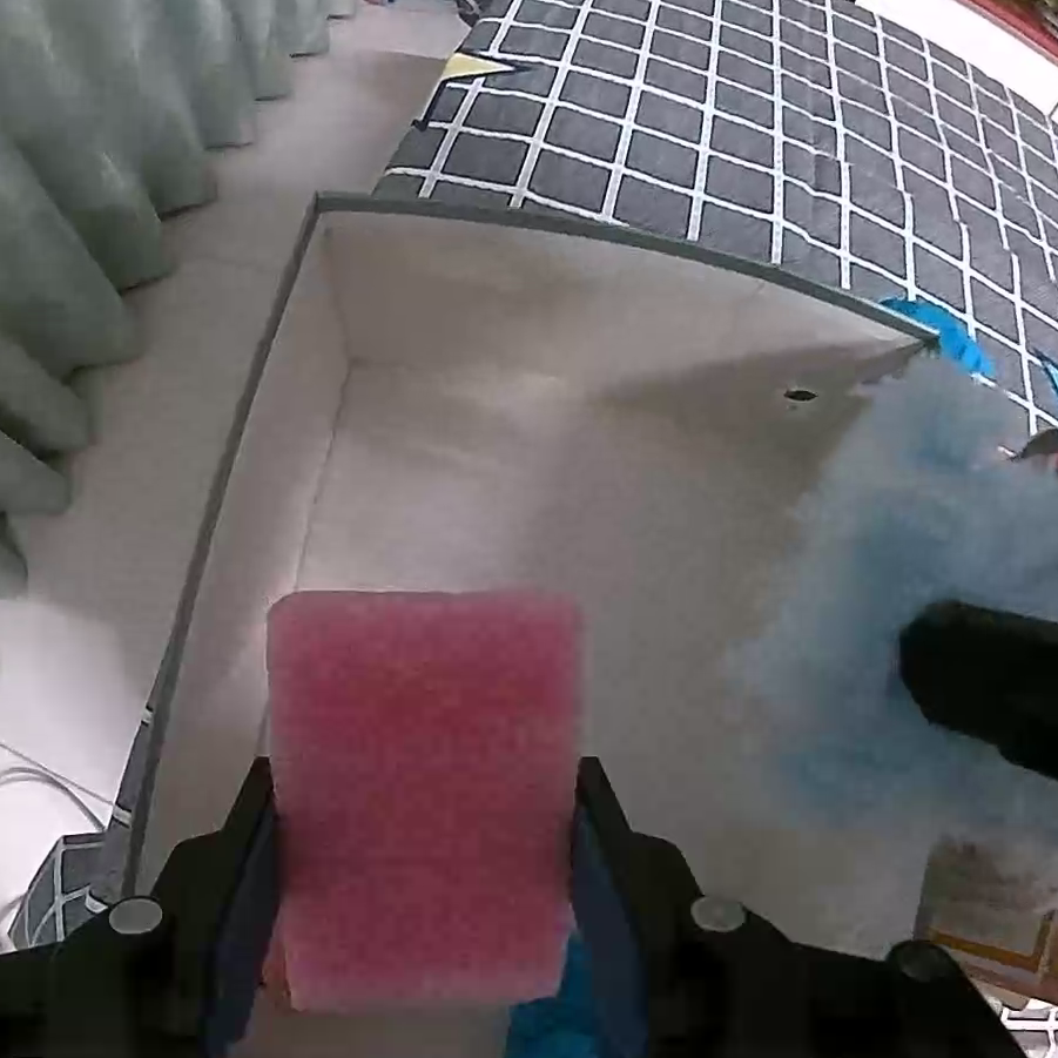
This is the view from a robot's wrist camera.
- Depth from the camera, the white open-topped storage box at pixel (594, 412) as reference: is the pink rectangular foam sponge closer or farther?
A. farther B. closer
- B.
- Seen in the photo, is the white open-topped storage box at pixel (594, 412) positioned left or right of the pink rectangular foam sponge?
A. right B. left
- A.
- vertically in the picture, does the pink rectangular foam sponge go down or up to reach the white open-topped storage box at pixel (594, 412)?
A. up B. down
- A.
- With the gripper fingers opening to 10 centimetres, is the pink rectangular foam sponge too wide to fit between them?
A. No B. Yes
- A.
